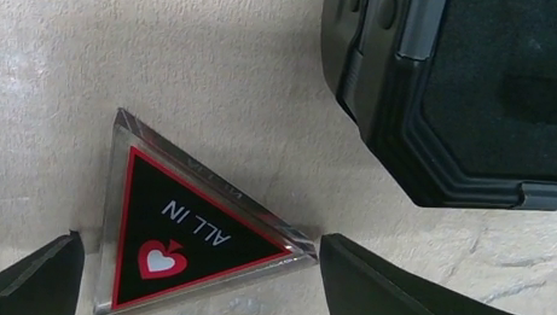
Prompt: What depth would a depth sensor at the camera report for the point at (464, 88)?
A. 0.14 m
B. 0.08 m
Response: B. 0.08 m

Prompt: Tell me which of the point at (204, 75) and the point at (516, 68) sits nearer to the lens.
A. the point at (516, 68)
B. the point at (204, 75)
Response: A. the point at (516, 68)

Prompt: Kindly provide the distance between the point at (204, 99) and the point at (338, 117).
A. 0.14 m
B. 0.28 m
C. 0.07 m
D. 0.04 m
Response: D. 0.04 m

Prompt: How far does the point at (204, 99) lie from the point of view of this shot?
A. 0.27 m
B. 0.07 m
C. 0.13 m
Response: C. 0.13 m

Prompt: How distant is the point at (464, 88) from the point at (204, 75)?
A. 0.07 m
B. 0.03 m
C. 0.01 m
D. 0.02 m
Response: A. 0.07 m

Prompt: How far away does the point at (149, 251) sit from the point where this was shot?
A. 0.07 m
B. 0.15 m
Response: B. 0.15 m

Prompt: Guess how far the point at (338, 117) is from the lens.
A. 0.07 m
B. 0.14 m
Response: B. 0.14 m

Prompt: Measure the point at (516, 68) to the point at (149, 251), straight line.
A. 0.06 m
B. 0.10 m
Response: B. 0.10 m

